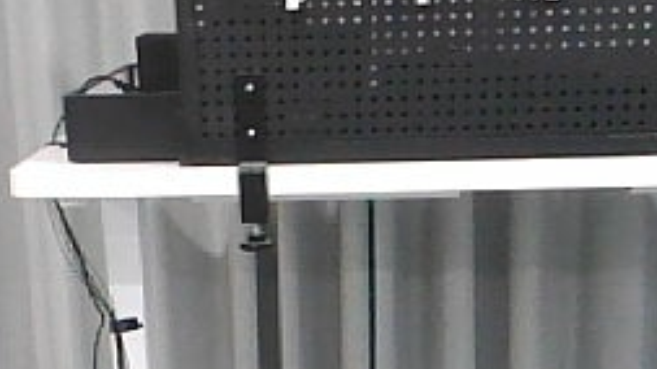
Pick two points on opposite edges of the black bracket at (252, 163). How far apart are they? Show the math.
True size ≈ 17.5 cm
Edge pixels: (247, 76), (257, 250)
Apparent size = √((257 - 247)² + (250 - 76)²) = 174 px
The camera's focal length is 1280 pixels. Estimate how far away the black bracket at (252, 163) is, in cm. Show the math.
Distance = focal length × true size / apparent size = 1280 × 17.5 / 174 = 128.7 cm
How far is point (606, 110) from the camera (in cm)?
128.6
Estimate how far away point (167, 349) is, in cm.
213.9
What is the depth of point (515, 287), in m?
2.030
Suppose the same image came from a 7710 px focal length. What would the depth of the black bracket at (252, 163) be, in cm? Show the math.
Distance = focal length × true size / apparent size = 7710 × 17.5 / 174 = 775.4 cm
